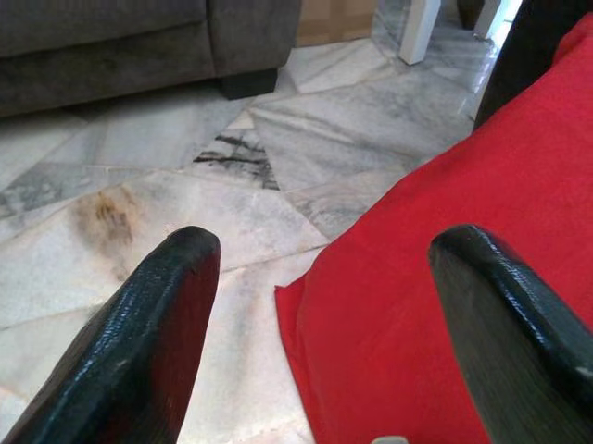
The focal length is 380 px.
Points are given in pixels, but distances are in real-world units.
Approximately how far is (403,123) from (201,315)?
0.867 m

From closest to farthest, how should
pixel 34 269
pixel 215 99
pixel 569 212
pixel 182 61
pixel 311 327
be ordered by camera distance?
pixel 569 212
pixel 311 327
pixel 34 269
pixel 182 61
pixel 215 99

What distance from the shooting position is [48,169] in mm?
790

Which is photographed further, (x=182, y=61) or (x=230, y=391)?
(x=182, y=61)

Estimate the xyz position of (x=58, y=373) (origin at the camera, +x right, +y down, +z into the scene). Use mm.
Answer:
(-36, 23, 56)

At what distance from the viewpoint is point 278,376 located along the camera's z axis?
1.838ft

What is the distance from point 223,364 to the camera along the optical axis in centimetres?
56.8

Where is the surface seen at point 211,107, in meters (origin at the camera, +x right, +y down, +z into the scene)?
(-0.206, -0.272, 0.892)

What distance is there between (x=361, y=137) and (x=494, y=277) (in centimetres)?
80.6

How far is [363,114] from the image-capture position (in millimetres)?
887

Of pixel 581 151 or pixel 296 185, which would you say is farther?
pixel 296 185

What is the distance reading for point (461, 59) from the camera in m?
1.012

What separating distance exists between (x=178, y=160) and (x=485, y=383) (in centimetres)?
80.5

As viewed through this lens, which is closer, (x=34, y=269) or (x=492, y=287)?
(x=492, y=287)

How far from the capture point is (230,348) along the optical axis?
0.583 m

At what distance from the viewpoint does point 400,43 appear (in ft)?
3.453

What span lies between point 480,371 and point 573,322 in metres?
0.023

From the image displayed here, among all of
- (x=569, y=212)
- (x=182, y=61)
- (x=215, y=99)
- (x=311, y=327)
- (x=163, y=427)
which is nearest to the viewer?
(x=163, y=427)

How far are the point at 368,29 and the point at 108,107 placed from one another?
71.9cm

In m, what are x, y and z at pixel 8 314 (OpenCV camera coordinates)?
(-0.477, 0.156, 0.614)

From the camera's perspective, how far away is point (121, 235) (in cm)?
70.3

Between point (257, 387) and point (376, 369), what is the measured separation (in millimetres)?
230

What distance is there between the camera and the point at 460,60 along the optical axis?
101.0 cm
